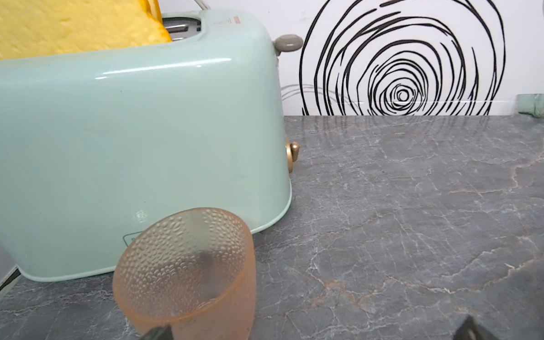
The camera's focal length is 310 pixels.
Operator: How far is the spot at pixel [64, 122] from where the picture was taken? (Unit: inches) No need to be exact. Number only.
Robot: 8
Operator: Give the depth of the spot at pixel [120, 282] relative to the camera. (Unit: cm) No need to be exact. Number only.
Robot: 18
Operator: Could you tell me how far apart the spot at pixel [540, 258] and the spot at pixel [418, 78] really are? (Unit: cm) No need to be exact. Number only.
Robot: 30
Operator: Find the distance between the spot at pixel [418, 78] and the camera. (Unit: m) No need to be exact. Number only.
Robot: 0.45
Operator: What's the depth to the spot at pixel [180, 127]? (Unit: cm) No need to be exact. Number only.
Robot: 21
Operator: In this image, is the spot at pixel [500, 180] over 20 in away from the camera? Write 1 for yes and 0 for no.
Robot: 0
